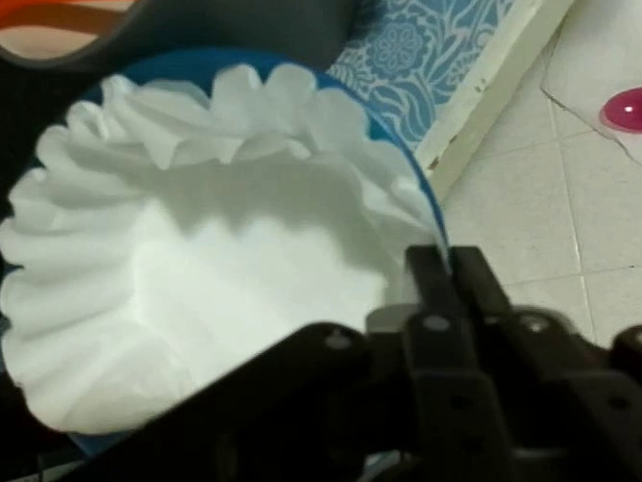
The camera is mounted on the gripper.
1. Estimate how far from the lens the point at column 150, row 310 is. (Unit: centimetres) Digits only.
20.6
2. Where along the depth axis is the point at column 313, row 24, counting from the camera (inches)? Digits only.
9.0
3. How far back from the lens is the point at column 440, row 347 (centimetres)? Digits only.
12.0
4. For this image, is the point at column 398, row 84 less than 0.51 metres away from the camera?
yes
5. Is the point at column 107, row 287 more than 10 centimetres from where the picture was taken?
yes
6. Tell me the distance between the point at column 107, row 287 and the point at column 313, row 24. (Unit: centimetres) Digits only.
10.6
